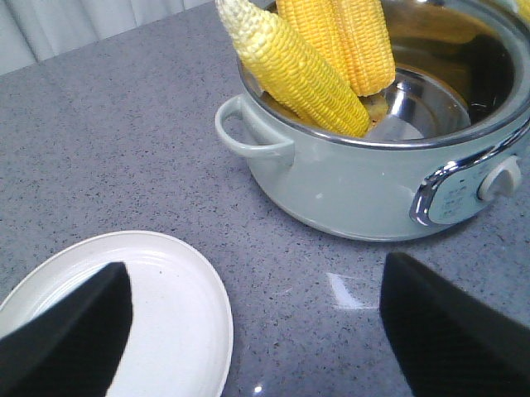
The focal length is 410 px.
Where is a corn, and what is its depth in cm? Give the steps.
Location: (287, 66)
Endpoints: (267, 91), (310, 45)
Size in the image = √((310 - 267)² + (91 - 45)²) = 63 px
Real size ≈ 4.5 cm
Depth = focal length · real size / size in the image = 410 · 4.5 / 63 = 29.3 cm
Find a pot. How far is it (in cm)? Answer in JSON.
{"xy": [448, 146], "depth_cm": 26.9}
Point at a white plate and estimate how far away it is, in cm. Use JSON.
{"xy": [177, 353], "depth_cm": 31.9}
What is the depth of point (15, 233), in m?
0.415
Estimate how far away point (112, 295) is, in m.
0.104
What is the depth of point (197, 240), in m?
0.393
